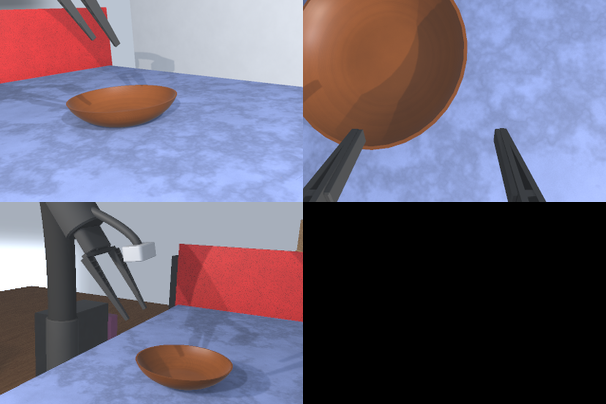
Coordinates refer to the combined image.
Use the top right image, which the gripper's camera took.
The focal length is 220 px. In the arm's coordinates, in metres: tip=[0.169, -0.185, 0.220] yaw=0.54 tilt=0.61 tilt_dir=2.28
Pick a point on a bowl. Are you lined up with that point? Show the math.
Bowl: at (377, 54)
Where the gripper would land if lowered straight down: (457, 114)
Gap right in the picture: about -0.089 m
Gap up in the picture: about 0.065 m
Picture right, in the arm's axes = (cos(yaw), sin(yaw)) = (cos(0.54), sin(0.54)) = (0.858, 0.514)
Picture up, in the arm's axes = (-sin(yaw), cos(yaw)) = (-0.514, 0.858)
Move = gap right * picture right + gap up * picture up = -0.089 * (0.858, 0.514) + 0.065 * (-0.514, 0.858) = (-0.110, 0.010) m
Target = tip + move = (0.169, -0.185) + (-0.110, 0.010) = (0.059, -0.175) m
Distance to move = sqrt((-0.110)^2 + 0.010^2) = 0.110 m
Lined up (within 0.02 m)? 0.110 >= 0.02, so no
